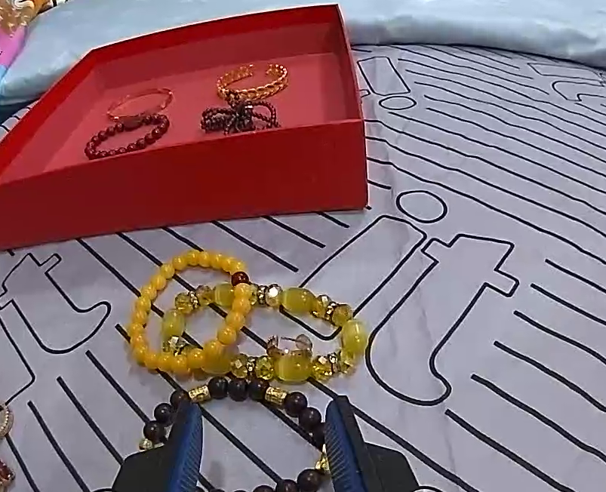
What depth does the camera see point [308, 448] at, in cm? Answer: 15.1
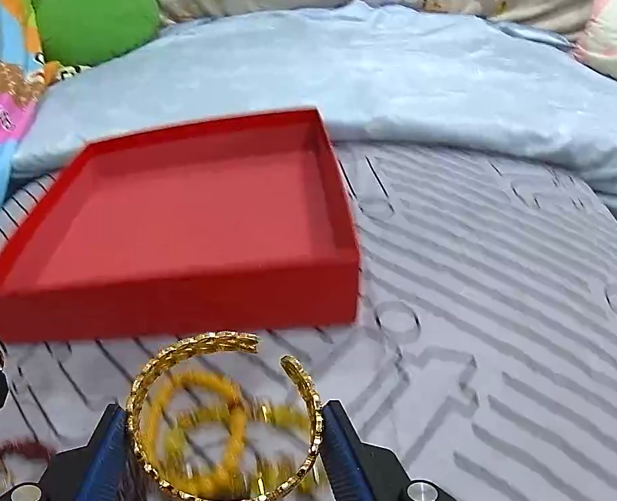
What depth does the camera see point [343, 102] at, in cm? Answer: 44.0
